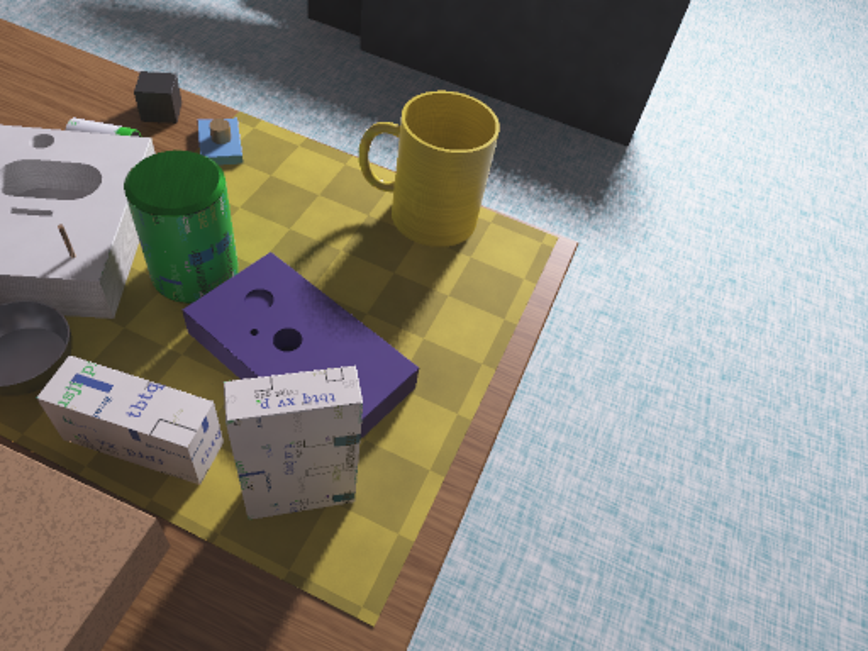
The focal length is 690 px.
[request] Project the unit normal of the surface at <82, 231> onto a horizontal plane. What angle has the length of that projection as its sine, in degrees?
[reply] 0
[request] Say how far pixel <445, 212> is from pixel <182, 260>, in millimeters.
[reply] 233
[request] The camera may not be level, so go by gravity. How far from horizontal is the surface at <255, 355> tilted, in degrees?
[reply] 0
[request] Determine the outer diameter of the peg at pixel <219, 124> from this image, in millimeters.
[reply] 20
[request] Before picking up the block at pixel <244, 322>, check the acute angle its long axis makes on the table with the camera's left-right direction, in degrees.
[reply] 40
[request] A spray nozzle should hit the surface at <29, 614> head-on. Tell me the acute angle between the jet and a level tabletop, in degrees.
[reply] 90
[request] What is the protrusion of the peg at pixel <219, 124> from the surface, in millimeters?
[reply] 16
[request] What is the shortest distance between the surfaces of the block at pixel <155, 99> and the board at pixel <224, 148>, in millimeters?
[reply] 24
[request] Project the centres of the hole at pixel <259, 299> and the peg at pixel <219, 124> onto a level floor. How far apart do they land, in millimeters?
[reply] 237
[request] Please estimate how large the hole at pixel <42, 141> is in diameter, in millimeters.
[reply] 21
